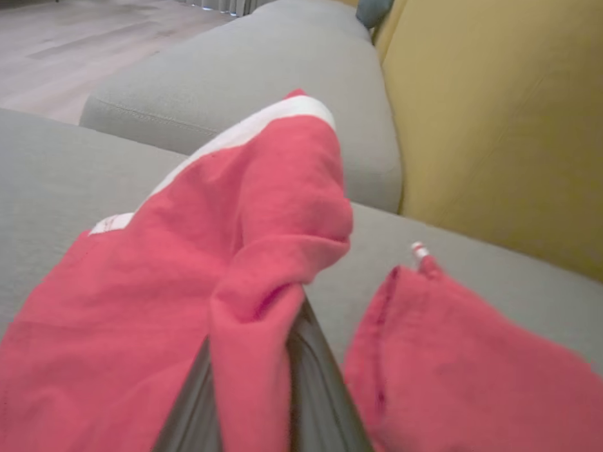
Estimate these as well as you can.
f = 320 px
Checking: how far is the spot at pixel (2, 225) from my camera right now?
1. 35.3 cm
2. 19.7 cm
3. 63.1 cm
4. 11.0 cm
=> 2.
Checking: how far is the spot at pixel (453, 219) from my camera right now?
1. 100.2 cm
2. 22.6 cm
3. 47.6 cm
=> 3.
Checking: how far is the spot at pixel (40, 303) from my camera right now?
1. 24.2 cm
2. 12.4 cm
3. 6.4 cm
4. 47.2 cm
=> 2.
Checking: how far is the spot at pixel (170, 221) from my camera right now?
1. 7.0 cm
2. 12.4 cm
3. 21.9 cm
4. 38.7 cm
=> 2.
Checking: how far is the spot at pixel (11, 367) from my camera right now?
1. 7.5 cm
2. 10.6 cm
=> 2.
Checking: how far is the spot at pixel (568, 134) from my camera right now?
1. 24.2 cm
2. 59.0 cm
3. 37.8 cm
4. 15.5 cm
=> 3.
